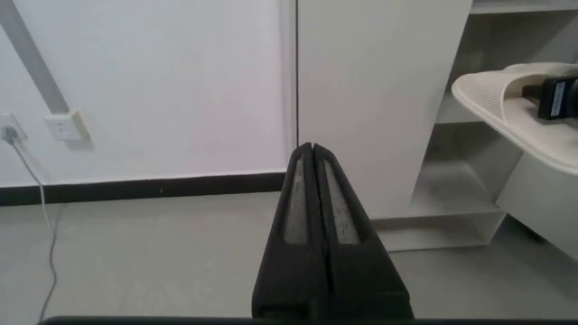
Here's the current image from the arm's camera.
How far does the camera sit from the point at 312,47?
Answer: 45.8 cm.
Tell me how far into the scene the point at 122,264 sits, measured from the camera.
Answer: 77.4 cm.
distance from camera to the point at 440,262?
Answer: 80.1 cm.
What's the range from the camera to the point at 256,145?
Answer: 86.6 cm.
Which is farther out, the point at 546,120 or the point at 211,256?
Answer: The point at 211,256.
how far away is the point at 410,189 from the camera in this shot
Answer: 66.5 cm.
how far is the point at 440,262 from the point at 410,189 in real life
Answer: 29.0 cm.
